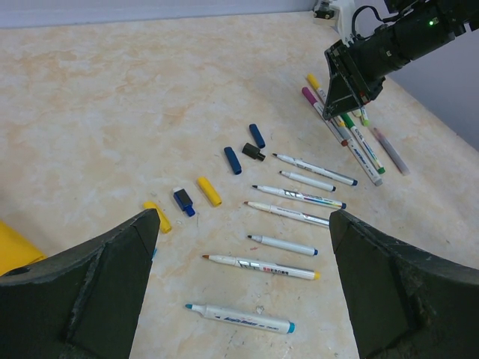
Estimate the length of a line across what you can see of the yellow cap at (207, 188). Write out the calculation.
Real size ≈ 4.4 cm
Edges: (199, 177), (219, 204)
Size in the image = √((219 − 199)² + (204 − 177)²) = 34 px
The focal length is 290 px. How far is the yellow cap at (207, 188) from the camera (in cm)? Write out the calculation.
Depth = focal length × real size / size in the image = 290 × 4.4 / 34 = 37.5 cm
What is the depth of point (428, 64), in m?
0.659
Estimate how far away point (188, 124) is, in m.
0.430
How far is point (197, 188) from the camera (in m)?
0.369
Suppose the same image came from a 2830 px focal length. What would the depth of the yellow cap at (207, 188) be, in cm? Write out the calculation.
Depth = focal length × real size / size in the image = 2830 × 4.4 / 34 = 366.2 cm
